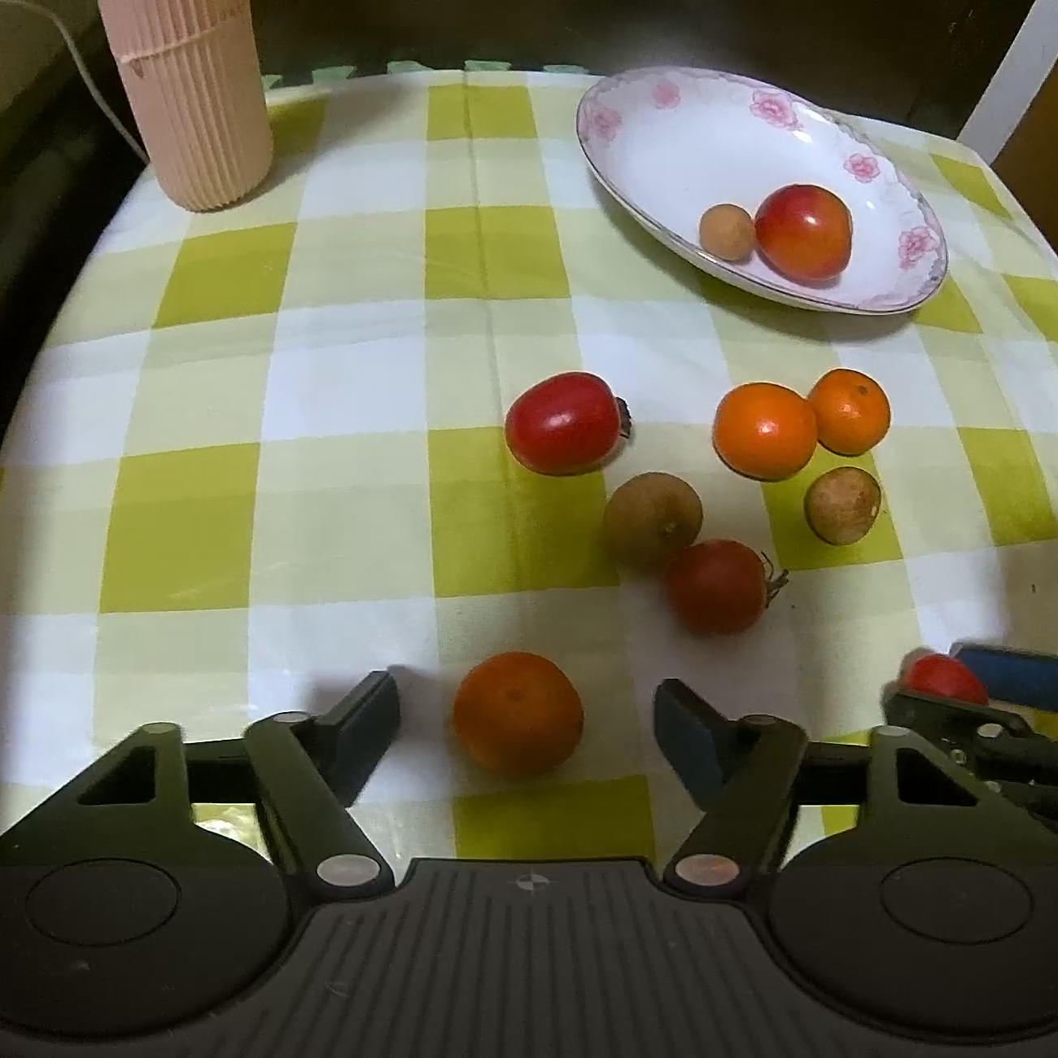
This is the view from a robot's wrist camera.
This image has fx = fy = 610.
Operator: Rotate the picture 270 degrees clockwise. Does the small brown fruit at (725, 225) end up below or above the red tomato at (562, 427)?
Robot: above
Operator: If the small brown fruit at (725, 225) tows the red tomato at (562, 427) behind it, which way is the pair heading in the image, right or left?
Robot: right
